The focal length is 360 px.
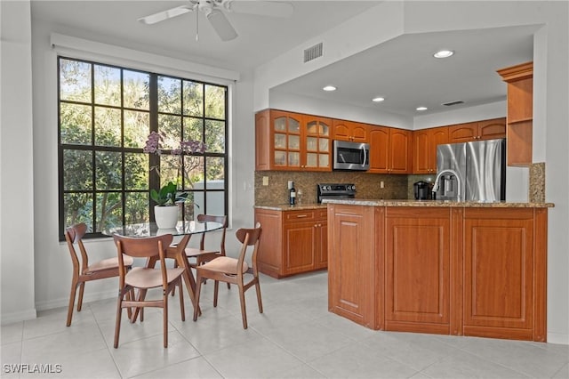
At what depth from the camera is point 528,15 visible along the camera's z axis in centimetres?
262

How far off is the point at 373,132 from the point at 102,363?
4824 mm

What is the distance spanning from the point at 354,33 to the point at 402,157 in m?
3.38

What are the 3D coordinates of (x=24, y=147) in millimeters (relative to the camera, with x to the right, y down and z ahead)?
(-2197, -357, 3047)

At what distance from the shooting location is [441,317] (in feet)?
8.90

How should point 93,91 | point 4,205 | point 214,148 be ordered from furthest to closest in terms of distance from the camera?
1. point 214,148
2. point 93,91
3. point 4,205

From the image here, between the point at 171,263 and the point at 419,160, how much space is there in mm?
4424

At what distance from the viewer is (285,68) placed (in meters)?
4.20

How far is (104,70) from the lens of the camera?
12.3 feet

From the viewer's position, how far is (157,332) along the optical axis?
9.08ft

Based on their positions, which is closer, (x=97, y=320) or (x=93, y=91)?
(x=97, y=320)

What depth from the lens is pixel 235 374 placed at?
2146 mm

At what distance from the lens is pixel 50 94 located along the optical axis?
3.42 meters

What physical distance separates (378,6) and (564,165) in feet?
6.11

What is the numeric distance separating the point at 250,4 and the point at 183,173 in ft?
7.78

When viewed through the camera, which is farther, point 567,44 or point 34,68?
point 34,68

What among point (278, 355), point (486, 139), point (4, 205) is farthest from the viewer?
point (486, 139)

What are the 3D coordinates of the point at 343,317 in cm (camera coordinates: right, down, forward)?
(50, 109, 308)

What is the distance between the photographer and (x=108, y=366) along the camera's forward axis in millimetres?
2236

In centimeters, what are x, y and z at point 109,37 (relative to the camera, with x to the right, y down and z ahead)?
(-181, -157, 373)

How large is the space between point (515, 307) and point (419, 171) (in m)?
3.92

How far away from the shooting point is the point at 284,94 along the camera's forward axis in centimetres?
475

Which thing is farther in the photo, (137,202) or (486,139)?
(486,139)
